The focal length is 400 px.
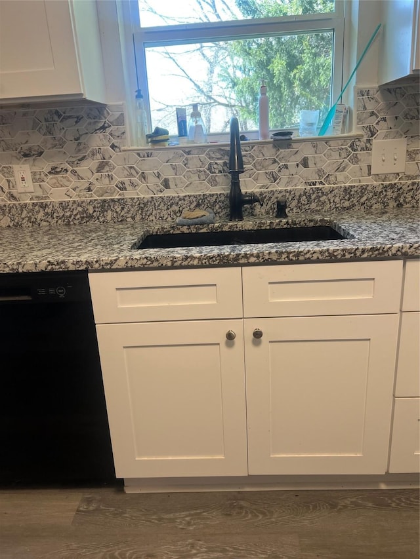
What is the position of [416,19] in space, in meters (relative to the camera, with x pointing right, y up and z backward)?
(0.67, 0.85, -1.30)

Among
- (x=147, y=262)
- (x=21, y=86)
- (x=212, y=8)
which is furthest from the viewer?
(x=212, y=8)

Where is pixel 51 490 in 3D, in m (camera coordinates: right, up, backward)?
(-0.61, -0.81, -1.54)

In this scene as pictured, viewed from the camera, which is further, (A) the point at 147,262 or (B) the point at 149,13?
(B) the point at 149,13

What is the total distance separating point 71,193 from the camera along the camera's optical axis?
70.6 inches

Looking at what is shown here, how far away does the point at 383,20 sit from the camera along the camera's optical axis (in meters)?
1.56

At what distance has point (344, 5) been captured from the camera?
66.4 inches

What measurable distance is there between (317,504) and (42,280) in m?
1.21

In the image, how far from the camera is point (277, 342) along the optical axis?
1263mm

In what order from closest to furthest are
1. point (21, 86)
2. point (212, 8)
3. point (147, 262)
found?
1. point (147, 262)
2. point (21, 86)
3. point (212, 8)

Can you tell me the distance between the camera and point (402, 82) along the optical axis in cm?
161

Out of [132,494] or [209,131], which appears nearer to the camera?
[132,494]

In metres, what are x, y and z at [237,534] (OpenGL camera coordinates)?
(0.09, -0.84, -1.32)

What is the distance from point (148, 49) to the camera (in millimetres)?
1794

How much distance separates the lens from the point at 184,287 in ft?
4.00

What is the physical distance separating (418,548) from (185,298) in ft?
3.48

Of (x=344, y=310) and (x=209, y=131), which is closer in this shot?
(x=344, y=310)

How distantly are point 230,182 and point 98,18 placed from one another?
2.79 feet

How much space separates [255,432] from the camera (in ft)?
4.47

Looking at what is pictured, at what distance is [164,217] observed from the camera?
1.79m

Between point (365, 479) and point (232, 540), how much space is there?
1.74 ft

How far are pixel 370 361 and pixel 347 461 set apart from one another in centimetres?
38

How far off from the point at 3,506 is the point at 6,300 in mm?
811
